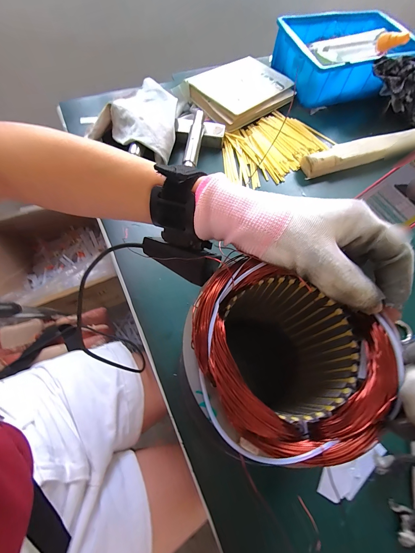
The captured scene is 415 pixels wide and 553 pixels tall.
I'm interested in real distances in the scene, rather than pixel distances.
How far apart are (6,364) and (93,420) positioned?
0.22 meters

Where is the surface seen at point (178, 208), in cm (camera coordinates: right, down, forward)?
(-2.1, -4.9, 18.2)

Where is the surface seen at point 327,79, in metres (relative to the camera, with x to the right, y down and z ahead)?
(0.243, -0.398, 0.511)

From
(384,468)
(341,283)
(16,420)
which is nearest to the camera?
(341,283)

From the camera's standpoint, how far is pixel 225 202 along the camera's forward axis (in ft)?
0.56

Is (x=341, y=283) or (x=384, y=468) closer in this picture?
(x=341, y=283)

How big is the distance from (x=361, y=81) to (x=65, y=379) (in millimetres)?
835

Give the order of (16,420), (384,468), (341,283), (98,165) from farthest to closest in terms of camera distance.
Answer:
(16,420) → (384,468) → (98,165) → (341,283)

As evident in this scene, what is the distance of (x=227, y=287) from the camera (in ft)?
0.59

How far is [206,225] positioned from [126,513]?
1.496 ft

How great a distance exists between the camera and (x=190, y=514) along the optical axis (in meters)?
0.41

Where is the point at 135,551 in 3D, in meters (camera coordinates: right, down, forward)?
(-0.102, 0.386, 0.355)

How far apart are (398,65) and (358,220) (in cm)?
58.0

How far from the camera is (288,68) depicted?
58.4 cm

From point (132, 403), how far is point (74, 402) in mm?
95

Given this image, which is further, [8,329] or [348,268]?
[8,329]

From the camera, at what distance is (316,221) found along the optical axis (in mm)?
162

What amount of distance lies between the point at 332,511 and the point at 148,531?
0.28m

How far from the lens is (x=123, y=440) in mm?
440

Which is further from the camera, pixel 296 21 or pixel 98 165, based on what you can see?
pixel 296 21

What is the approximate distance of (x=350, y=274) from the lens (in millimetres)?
161

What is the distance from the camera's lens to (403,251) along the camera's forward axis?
16.2 centimetres

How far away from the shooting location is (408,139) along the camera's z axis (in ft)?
1.62
